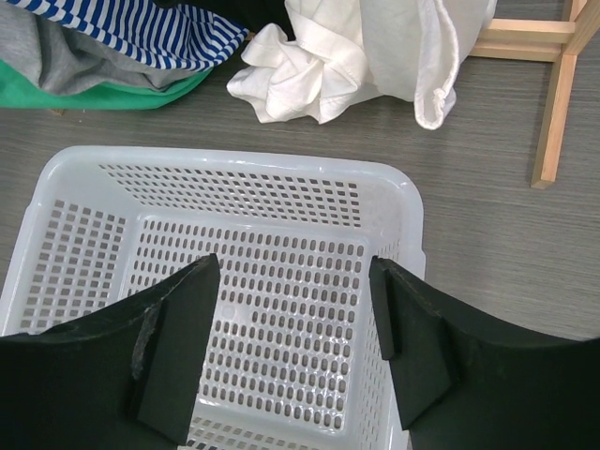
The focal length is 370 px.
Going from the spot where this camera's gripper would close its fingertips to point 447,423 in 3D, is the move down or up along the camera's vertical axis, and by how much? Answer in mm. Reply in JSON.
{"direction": "down", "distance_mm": 24}

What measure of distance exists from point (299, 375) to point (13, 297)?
0.867 ft

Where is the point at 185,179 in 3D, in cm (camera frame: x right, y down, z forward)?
(-10.7, -4.2, 33.7)

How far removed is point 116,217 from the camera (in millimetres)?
402

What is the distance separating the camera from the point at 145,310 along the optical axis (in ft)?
0.288

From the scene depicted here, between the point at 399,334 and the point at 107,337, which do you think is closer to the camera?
the point at 107,337

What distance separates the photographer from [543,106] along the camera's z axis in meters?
0.351

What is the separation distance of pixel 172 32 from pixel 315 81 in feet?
0.453

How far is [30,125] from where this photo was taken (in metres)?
0.508

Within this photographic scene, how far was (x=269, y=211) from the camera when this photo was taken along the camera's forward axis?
358 millimetres

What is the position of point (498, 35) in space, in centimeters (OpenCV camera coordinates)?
(18.2, -17.5, 33.5)

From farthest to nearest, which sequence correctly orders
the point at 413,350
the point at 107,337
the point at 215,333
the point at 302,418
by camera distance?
the point at 215,333 > the point at 302,418 > the point at 413,350 > the point at 107,337

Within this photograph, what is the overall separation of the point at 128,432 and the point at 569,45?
420 millimetres

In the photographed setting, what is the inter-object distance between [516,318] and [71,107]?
46.2 centimetres

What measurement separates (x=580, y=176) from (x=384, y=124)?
0.186m

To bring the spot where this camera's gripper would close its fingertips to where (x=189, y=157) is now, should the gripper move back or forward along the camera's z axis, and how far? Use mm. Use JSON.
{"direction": "forward", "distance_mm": 155}

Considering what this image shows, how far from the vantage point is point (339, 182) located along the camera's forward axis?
0.286 m

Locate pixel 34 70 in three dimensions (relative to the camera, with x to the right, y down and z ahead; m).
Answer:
(-0.221, -0.127, 0.300)

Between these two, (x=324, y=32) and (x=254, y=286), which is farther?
(x=254, y=286)

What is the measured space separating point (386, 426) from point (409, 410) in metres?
0.151

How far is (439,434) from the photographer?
0.083 m

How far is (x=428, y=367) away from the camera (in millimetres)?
85

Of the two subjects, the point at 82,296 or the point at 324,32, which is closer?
the point at 324,32

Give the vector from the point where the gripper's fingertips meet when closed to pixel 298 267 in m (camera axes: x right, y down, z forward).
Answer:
(0.000, 0.025, 0.217)

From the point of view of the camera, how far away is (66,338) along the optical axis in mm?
63

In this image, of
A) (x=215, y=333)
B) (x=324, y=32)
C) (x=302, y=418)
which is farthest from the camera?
(x=215, y=333)

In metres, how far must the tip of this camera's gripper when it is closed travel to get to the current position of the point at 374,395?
0.169
